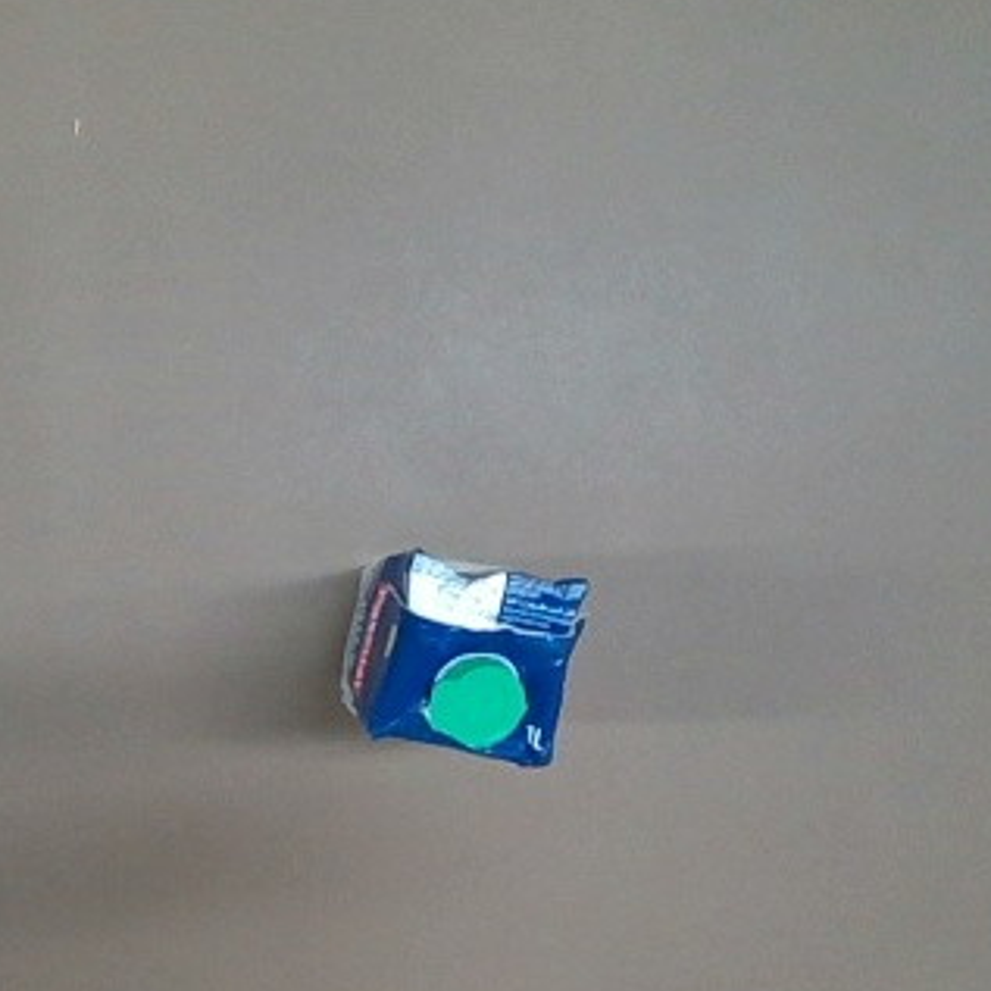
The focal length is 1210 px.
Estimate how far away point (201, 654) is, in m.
0.627
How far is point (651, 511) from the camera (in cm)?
61.7
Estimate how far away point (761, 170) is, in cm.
59.3
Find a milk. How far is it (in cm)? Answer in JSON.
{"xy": [470, 661], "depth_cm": 42.3}
